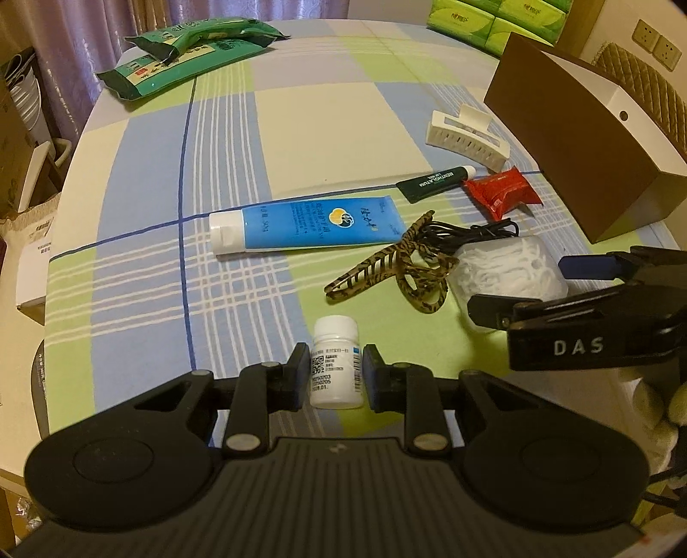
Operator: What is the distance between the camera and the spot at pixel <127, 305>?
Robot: 7.1in.
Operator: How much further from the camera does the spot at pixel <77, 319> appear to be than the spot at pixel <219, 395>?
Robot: 3.0in.
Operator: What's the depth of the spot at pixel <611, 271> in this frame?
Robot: 6.5in.
